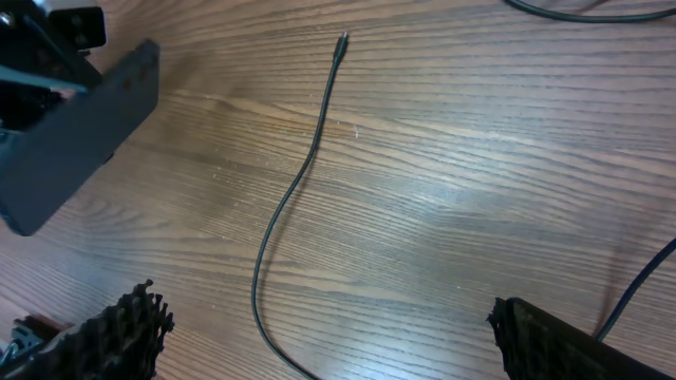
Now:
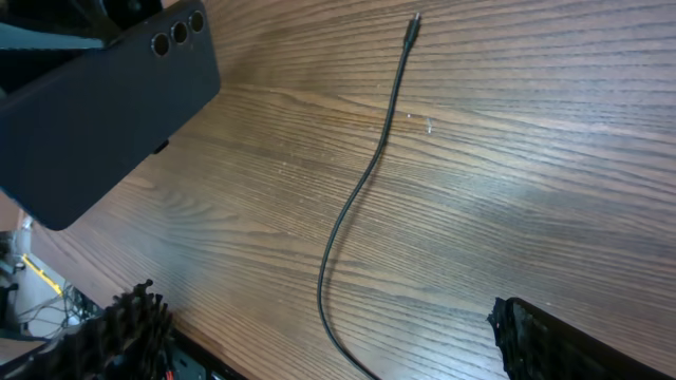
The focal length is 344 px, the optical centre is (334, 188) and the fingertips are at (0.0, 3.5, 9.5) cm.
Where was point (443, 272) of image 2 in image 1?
[369, 266]
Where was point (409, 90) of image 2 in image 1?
[338, 99]
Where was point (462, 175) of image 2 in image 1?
[385, 176]
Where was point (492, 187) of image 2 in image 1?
[411, 186]
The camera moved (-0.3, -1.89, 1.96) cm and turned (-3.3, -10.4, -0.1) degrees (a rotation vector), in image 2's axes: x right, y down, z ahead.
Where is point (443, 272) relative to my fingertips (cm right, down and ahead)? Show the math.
Same point in image 1: (369, 266)
Lens distortion: small
With the camera's turn undone = (369, 266) rotated by (3.3, 10.4, 0.1) degrees = (433, 248)
Disparity in y = 248 - 272 = -24 px
Pixels from centre = 248 - 188 = 60 px
Depth = (focal length * move down - pixels from centre * move ahead) / disparity = (344 * (-1.89) - 60 * 1.96) / (-24) = (-650.16 - 117.6) / (-24) = -767.76 / (-24) = 32.0 cm
Right of the camera = (x - centre x) * depth / focal length = (443 - 334) * 32.0 / 344 = 10.1 cm
Down from the camera = (y - centre y) * depth / focal length = (272 - 188) * 32.0 / 344 = 7.8 cm
From the fingertips = (right, down, depth) - fingertips = (10.1, 7.8, 32.0) - (0.0, 3.5, 9.5) = (10.1, 4.3, 22.5) cm
Between the fingers? no
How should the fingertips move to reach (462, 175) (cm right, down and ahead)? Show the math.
Same point in image 1: (385, 176)
Lens distortion: small
With the camera's turn undone = (385, 176) rotated by (3.3, 10.4, 0.1) degrees = (452, 155)
Disparity in y = 155 - 175 = -20 px
Pixels from centre = 155 - 188 = -33 px
Depth = (focal length * move down - pixels from centre * move ahead) / disparity = (344 * (-1.89) - (-33) * 1.96) / (-20) = (-650.16 - (-64.68)) / (-20) = -585.48 / (-20) = 29.3 cm
Right of the camera = (x - centre x) * depth / focal length = (462 - 334) * 29.3 / 344 = 10.9 cm
Down from the camera = (y - centre y) * depth / focal length = (175 - 188) * 29.3 / 344 = -1.1 cm
From the fingertips = (right, down, depth) - fingertips = (10.9, -1.1, 29.3) - (0.0, 3.5, 9.5) = (10.9, -4.6, 19.8) cm
Between the fingers? no
